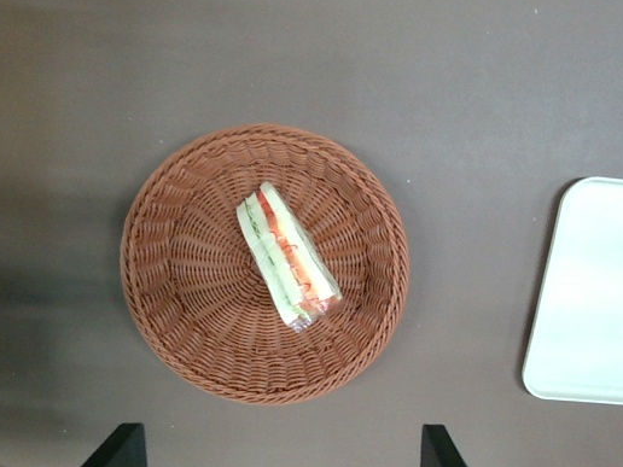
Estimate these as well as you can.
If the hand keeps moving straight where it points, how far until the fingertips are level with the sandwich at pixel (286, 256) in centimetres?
About 27.8cm

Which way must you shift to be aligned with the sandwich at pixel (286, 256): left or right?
Left

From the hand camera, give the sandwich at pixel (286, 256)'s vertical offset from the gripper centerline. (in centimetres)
Up: 3.0cm

